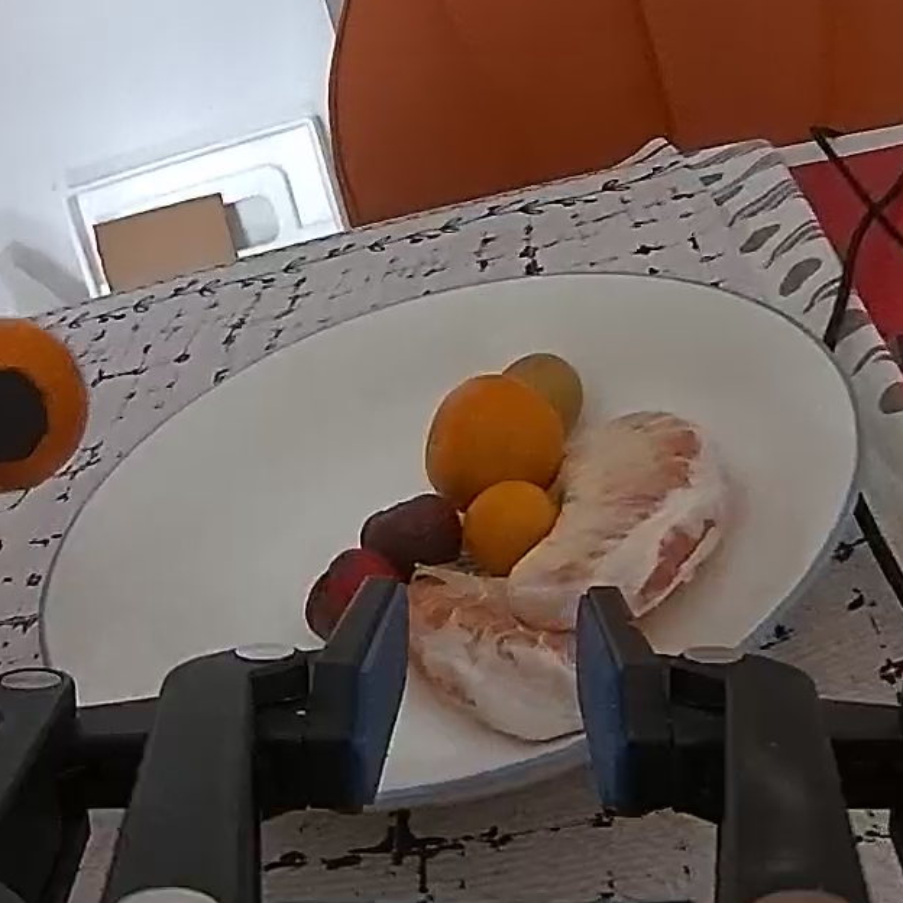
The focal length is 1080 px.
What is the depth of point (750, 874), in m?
0.06
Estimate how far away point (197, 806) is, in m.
0.07
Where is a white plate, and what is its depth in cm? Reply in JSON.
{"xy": [203, 544], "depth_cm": 29.3}
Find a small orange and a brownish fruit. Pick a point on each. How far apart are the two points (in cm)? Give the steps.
Small orange: pixel (508, 518), depth ~ 25.6 cm
Brownish fruit: pixel (420, 531), depth ~ 26.5 cm
Gap in the image plane ~ 2.2 cm
Depth gap = 26.5 - 25.6 = 0.9 cm
Straight-line distance = sqrt(gap in the image plane**2 + depth gap**2) = sqrt(2.2**2 + 0.9**2) = 2.4 cm
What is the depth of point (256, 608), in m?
0.28
